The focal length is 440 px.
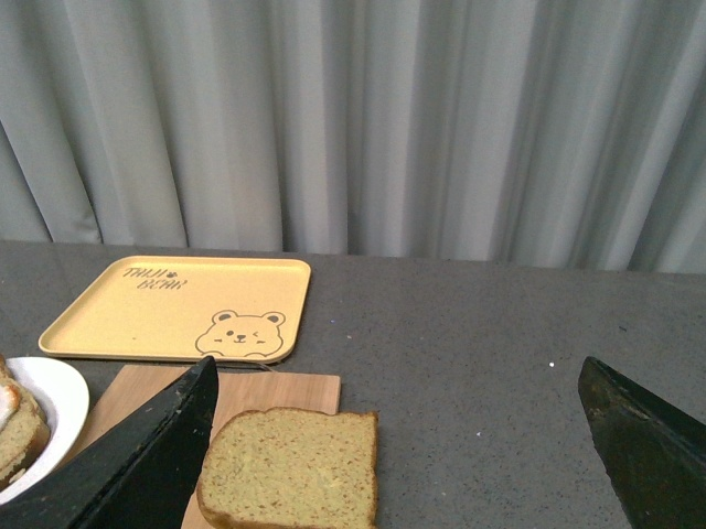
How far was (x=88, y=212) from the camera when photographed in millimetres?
726

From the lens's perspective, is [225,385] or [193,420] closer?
[193,420]

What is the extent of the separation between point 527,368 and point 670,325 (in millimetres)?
234

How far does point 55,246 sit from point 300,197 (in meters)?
0.435

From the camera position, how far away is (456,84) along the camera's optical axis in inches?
24.77

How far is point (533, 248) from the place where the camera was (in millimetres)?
737

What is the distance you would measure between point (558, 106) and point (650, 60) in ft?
0.397

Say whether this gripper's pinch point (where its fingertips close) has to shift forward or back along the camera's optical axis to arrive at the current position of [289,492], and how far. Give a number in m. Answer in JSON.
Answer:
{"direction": "forward", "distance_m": 0.244}

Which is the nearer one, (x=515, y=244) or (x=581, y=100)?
(x=581, y=100)

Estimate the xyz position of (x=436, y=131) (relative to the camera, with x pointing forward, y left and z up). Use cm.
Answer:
(66.3, -12.5, 20.9)

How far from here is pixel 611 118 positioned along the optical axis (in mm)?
608

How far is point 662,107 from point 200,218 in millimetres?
702

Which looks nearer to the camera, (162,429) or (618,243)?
(162,429)

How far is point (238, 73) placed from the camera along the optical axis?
0.592 metres

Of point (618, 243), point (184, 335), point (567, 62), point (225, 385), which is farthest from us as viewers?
point (618, 243)

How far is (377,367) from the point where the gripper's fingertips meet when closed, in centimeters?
41.3

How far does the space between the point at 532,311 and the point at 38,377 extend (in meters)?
0.595

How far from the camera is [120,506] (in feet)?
0.214

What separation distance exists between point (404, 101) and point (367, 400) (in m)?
0.410

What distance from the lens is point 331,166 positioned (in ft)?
2.179

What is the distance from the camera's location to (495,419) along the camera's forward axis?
0.440 metres

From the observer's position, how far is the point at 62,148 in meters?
0.665

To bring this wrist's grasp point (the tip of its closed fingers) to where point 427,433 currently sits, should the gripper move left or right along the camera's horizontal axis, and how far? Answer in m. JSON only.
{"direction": "right", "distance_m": 0.064}

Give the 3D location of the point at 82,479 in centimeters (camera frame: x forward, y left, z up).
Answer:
(6.3, 3.9, -3.1)

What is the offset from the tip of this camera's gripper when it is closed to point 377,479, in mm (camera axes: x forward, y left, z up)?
(284, -13, -163)

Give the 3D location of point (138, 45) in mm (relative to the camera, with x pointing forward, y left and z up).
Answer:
(578, 286, 298)

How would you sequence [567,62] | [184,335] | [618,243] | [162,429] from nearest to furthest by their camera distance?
[162,429], [184,335], [567,62], [618,243]
